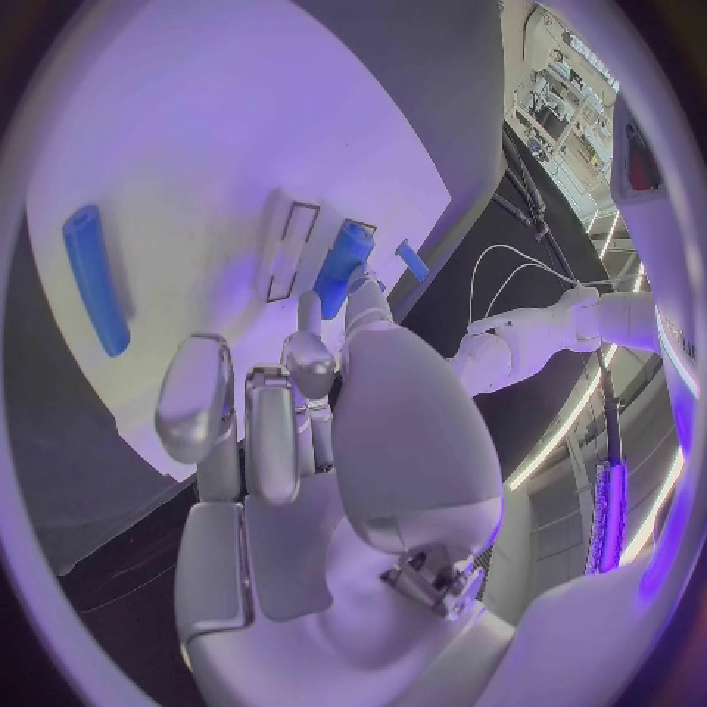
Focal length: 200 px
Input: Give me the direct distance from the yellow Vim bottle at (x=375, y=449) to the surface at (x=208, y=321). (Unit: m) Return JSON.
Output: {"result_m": null}
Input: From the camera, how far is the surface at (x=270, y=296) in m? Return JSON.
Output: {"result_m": 0.118}
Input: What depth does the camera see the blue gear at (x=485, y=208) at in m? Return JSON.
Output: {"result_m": null}
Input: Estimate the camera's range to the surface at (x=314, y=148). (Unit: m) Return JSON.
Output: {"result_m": 0.078}
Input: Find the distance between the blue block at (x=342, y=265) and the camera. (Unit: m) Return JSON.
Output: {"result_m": 0.121}
